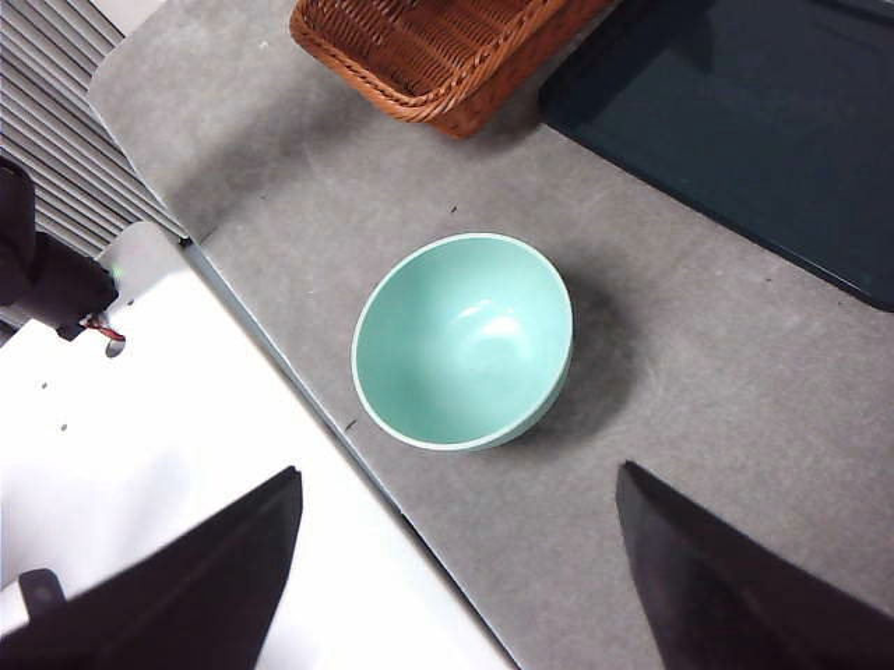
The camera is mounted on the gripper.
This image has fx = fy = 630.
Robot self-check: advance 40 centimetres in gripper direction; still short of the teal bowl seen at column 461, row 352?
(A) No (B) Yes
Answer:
(A)
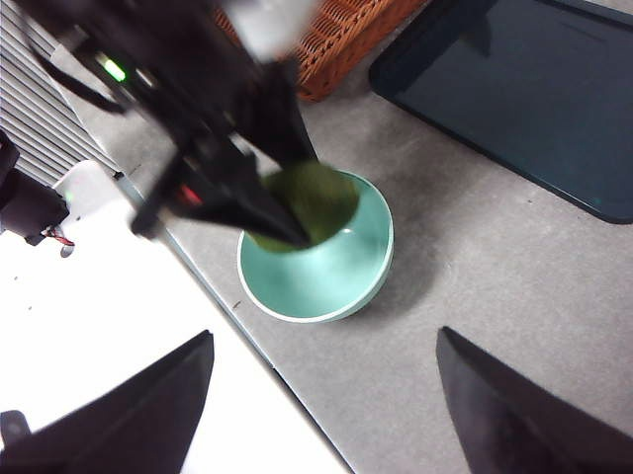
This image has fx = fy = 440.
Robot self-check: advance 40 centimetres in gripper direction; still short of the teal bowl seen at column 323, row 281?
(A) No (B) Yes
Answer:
(A)
